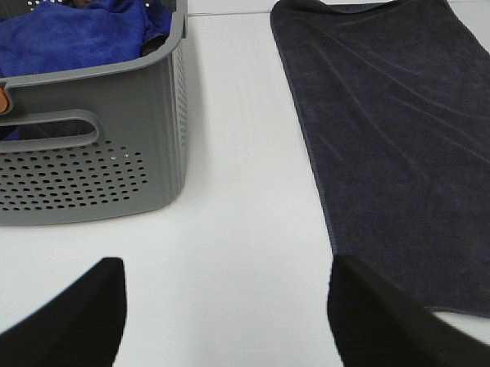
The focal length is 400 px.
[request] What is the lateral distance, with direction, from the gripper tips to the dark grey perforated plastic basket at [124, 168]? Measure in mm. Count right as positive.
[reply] -87
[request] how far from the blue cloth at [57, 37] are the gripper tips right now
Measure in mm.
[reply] 427
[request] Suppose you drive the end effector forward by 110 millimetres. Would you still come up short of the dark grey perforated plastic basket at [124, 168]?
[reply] Yes
